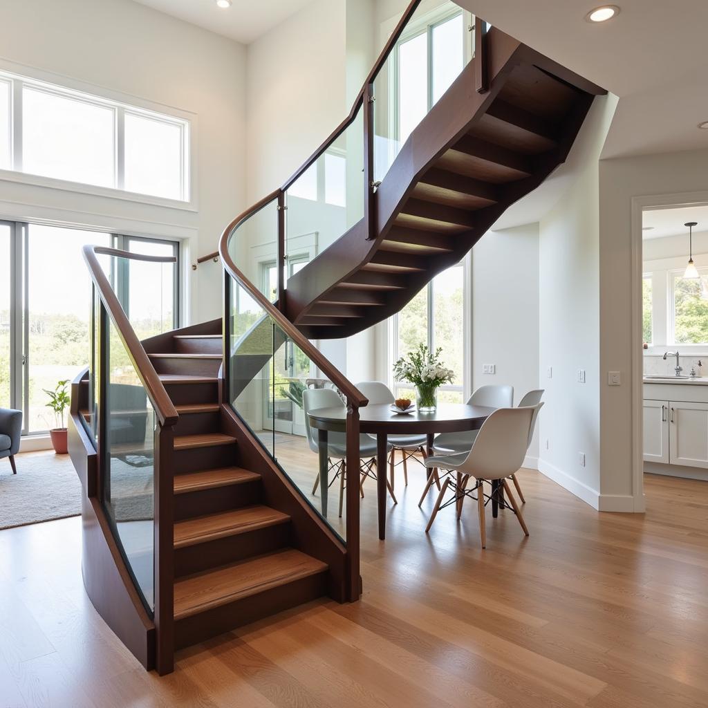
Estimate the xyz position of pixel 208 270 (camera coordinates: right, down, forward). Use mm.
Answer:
(-2135, -1222, 8062)

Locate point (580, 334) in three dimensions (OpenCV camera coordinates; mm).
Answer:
(1891, -165, 4590)

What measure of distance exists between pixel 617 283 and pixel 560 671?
2978mm

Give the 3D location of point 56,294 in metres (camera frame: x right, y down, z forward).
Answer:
(-3.84, -0.76, 7.09)

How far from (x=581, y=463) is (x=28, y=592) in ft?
13.1

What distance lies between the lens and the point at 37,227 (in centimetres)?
691

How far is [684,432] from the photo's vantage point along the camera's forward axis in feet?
17.1

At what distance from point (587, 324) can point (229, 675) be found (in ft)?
12.0

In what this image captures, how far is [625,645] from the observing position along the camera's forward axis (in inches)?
90.1

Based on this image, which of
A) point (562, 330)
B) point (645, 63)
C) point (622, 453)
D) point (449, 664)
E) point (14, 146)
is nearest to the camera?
point (449, 664)

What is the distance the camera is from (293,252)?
16.7 feet

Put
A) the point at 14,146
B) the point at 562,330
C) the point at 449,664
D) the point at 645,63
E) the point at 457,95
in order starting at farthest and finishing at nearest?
1. the point at 14,146
2. the point at 562,330
3. the point at 457,95
4. the point at 645,63
5. the point at 449,664

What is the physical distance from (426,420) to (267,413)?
39.3 inches

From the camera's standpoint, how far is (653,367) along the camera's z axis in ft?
21.2

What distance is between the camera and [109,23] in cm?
731

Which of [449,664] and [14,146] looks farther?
[14,146]

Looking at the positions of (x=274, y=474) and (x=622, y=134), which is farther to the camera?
(x=622, y=134)

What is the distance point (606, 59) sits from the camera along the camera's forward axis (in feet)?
9.49

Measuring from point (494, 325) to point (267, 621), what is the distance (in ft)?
14.5

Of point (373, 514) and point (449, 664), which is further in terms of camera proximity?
point (373, 514)

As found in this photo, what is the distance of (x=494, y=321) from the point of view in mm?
6152

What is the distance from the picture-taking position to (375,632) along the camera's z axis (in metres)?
2.40

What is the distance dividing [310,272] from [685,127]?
3004mm
